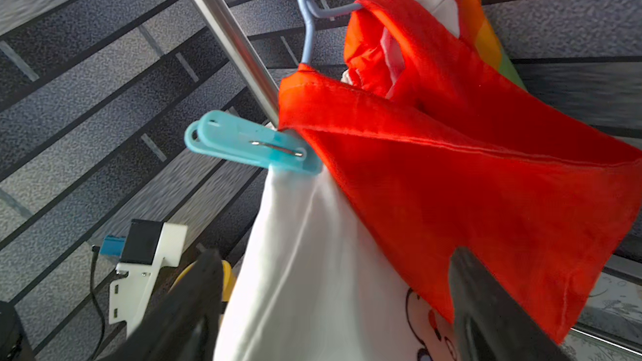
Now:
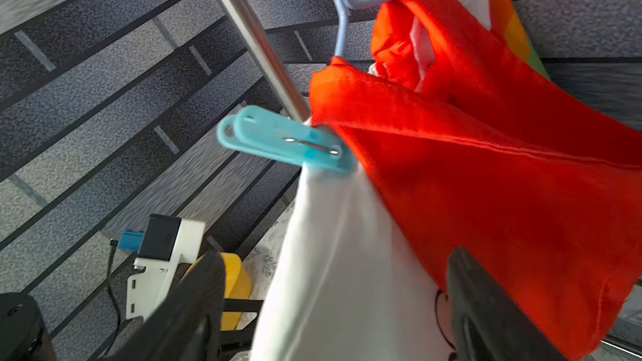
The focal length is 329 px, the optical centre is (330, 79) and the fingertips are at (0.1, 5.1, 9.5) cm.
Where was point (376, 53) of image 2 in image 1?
[349, 59]
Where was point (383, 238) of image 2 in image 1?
[348, 236]
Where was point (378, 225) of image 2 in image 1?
[342, 224]
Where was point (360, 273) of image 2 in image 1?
[324, 271]
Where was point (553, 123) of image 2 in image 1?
[516, 121]
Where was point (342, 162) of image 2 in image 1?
[307, 164]
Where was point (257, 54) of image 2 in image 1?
[237, 61]
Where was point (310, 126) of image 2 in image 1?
[276, 129]
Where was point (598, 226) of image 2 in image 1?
[561, 216]
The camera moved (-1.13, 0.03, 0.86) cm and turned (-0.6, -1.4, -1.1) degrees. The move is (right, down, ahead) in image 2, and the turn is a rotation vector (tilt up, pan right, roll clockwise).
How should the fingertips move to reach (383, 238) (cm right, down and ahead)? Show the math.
In image 1: (348, 236)
Lens distortion: small
Without the rotation = (348, 236) rotated by (0.6, 1.4, 1.1) degrees = (353, 232)
Shift in x = 353 − 383 = -30 px
Pixels from centre = 353 − 330 = 23 px
Depth = (focal length × move right − pixels from centre × move ahead) ÷ shift = (329 × (-1.13) − 23 × 0.86) ÷ (-30) = (-371.77 − 19.78) ÷ (-30) = -391.55 ÷ (-30) = 13.1 cm
Right of the camera ≈ 2.1 cm
Down from the camera ≈ 5.9 cm
From the fingertips = (right, down, depth) − fingertips = (2.1, 5.9, 13.1) − (0.1, 5.1, 9.5) = (2.0, 0.8, 3.6) cm
Between the fingers? no
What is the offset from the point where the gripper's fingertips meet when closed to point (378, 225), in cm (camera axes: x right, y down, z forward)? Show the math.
In image 1: (342, 224)
Lens distortion: small
Without the rotation = (342, 224) rotated by (0.6, 1.4, 1.1) degrees = (347, 220)
Shift in x = 347 − 378 = -31 px
Pixels from centre = 347 − 330 = 17 px
Depth = (focal length × move right − pixels from centre × move ahead) ÷ shift = (329 × (-1.13) − 17 × 0.86) ÷ (-31) = (-371.77 − 14.62) ÷ (-31) = -386.39 ÷ (-31) = 12.5 cm
Right of the camera ≈ 1.8 cm
Down from the camera ≈ 5.2 cm
From the fingertips = (right, down, depth) − fingertips = (1.8, 5.2, 12.5) − (0.1, 5.1, 9.5) = (1.7, 0.1, 3.0) cm
Between the fingers? no
